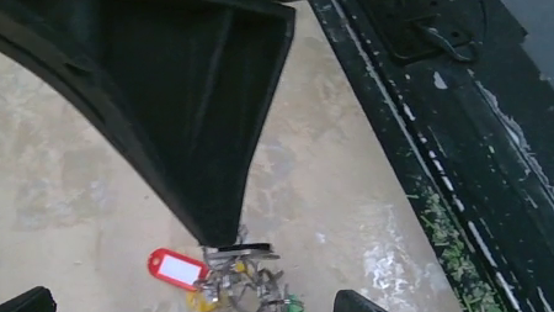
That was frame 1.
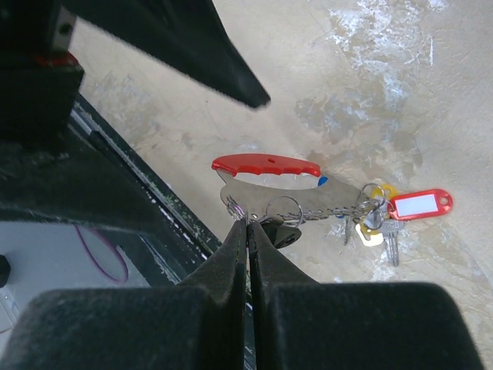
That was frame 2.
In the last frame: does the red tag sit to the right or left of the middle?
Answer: right
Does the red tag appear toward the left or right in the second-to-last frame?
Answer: left
